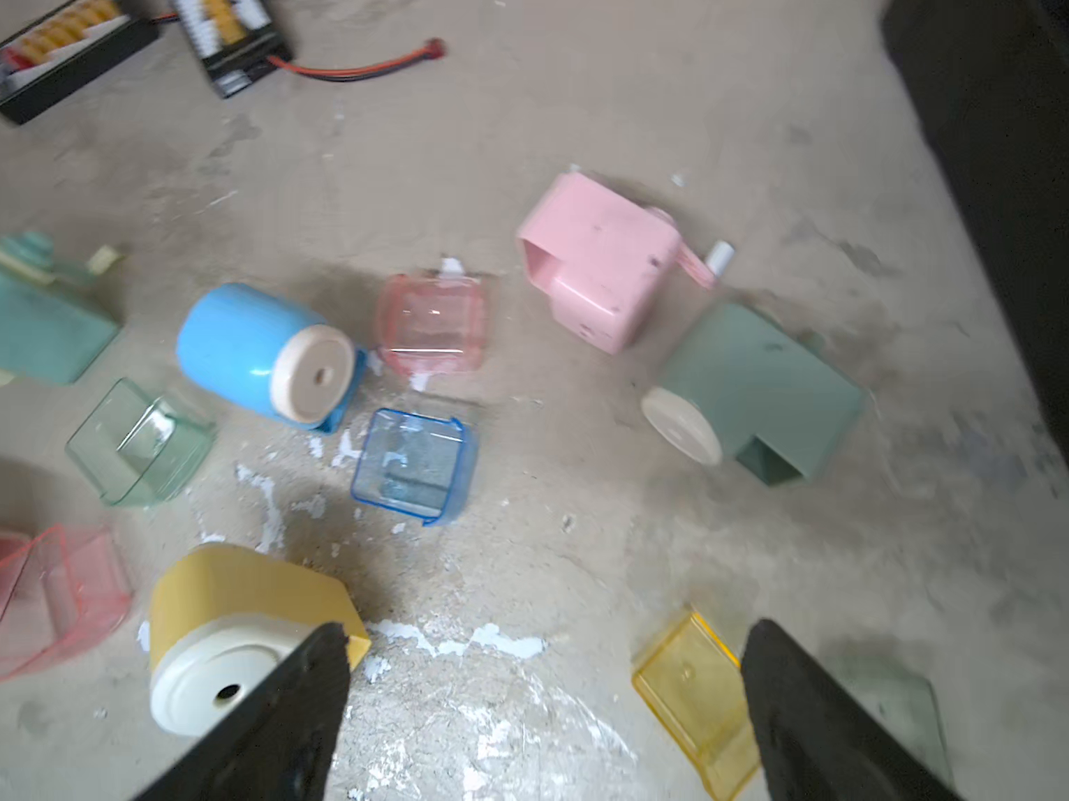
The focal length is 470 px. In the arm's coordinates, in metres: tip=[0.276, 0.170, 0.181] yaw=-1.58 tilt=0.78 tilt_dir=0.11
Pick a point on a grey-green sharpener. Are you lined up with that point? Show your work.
Grey-green sharpener: pixel (760, 391)
Spot straight below the gripper: (581, 581)
Gap right in the picture ~ 0.087 m
Gap up in the picture ~ 0.082 m
Picture right, in the arm's axes = (cos(yaw), sin(yaw)) = (cos(-1.58), sin(-1.58)) = (-0.009, -1.000)
Picture up, in the arm's axes = (-sin(yaw), cos(yaw)) = (1.000, -0.009)
Move = gap right * picture right + gap up * picture up = 0.087 * (-0.009, -1.000) + 0.082 * (1.000, -0.009) = (0.081, -0.088) m
Goal = tip + move = (0.276, 0.170) + (0.081, -0.088) = (0.357, 0.082) m
Distance to move = sqrt(0.081**2 + (-0.088)**2) = 0.120 m
Lined up (within 0.02 m)? 0.120 >= 0.02, so no
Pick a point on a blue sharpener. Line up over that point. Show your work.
Blue sharpener: pixel (260, 355)
Spot straight below the gripper: (581, 581)
Gap right in the picture ~ -0.147 m
Gap up in the picture ~ 0.097 m
Picture right, in the arm's axes = (cos(yaw), sin(yaw)) = (cos(-1.58), sin(-1.58)) = (-0.009, -1.000)
Picture up, in the arm's axes = (-sin(yaw), cos(yaw)) = (1.000, -0.009)
Move = gap right * picture right + gap up * picture up = -0.147 * (-0.009, -1.000) + 0.097 * (1.000, -0.009) = (0.098, 0.146) m
Goal = tip + move = (0.276, 0.170) + (0.098, 0.146) = (0.374, 0.316) m
Distance to move = sqrt(0.098**2 + 0.146**2) = 0.176 m
Already lined up (within 0.02 m)? 0.176 >= 0.02, so no
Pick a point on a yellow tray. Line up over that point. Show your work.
Yellow tray: pixel (687, 688)
Spot straight below the gripper: (581, 581)
Gap right in the picture ~ 0.053 m
Gap up in the picture ~ -0.048 m
Picture right, in the arm's axes = (cos(yaw), sin(yaw)) = (cos(-1.58), sin(-1.58)) = (-0.009, -1.000)
Picture up, in the arm's axes = (-sin(yaw), cos(yaw)) = (1.000, -0.009)
Move = gap right * picture right + gap up * picture up = 0.053 * (-0.009, -1.000) + (-0.048) * (1.000, -0.009) = (-0.048, -0.053) m
Goal = tip + move = (0.276, 0.170) + (-0.048, -0.053) = (0.228, 0.117) m
Distance to move = sqrt((-0.048)**2 + (-0.053)**2) = 0.072 m
Already lined up (within 0.02 m)? 0.072 >= 0.02, so no
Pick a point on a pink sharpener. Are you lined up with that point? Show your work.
Pink sharpener: pixel (600, 261)
Spot straight below the gripper: (581, 581)
Gap right in the picture ~ 0.015 m
Gap up in the picture ~ 0.151 m
Picture right, in the arm's axes = (cos(yaw), sin(yaw)) = (cos(-1.58), sin(-1.58)) = (-0.009, -1.000)
Picture up, in the arm's axes = (-sin(yaw), cos(yaw)) = (1.000, -0.009)
Move = gap right * picture right + gap up * picture up = 0.015 * (-0.009, -1.000) + 0.151 * (1.000, -0.009) = (0.151, -0.016) m
Goal = tip + move = (0.276, 0.170) + (0.151, -0.016) = (0.427, 0.154) m
Distance to move = sqrt(0.151**2 + (-0.016)**2) = 0.152 m
Lined up (within 0.02 m)? 0.152 >= 0.02, so no
